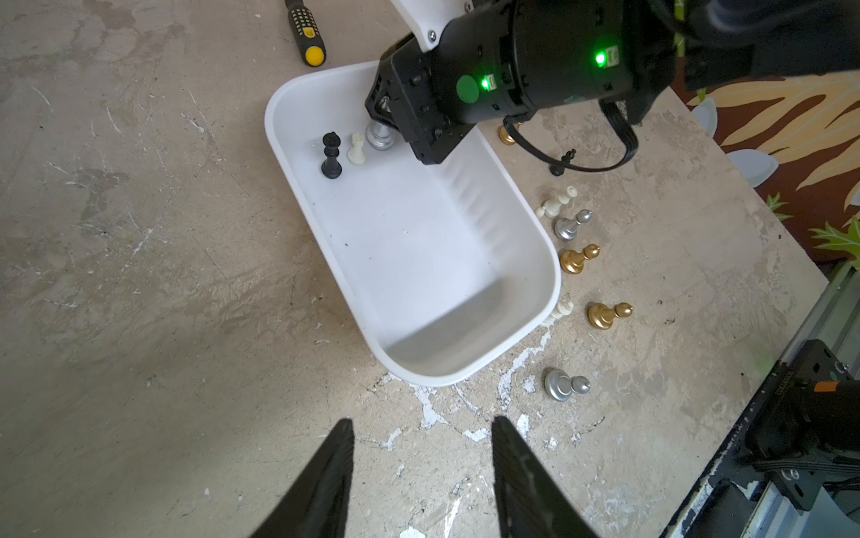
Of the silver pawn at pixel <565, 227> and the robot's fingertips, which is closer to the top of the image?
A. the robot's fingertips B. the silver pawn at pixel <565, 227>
B.
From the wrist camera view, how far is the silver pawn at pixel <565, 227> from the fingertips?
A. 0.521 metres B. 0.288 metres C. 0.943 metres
B.
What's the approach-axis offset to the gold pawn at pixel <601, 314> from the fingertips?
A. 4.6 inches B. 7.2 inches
B.
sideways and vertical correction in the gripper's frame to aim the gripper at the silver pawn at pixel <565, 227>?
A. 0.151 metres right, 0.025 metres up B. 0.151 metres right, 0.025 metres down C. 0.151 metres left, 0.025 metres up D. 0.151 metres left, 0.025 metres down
B.
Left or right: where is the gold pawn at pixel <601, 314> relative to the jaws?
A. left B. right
B.
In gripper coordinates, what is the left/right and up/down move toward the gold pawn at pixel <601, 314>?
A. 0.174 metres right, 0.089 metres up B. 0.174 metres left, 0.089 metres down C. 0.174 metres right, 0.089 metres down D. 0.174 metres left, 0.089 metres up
C.
